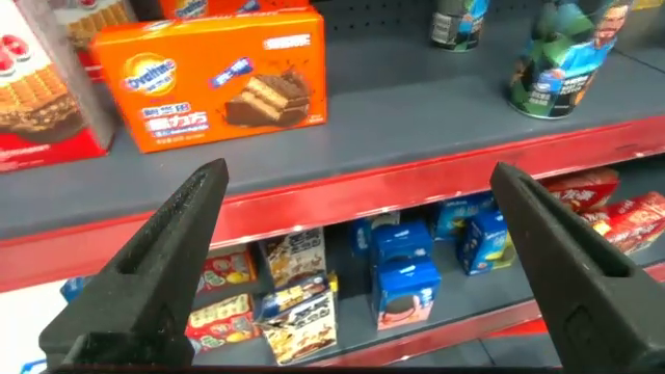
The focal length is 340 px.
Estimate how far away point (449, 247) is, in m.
0.72
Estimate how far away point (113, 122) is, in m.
0.34
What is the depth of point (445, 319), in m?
0.62
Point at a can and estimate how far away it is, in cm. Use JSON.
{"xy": [576, 27], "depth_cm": 28.7}
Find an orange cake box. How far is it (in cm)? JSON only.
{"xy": [215, 78], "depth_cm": 27.8}
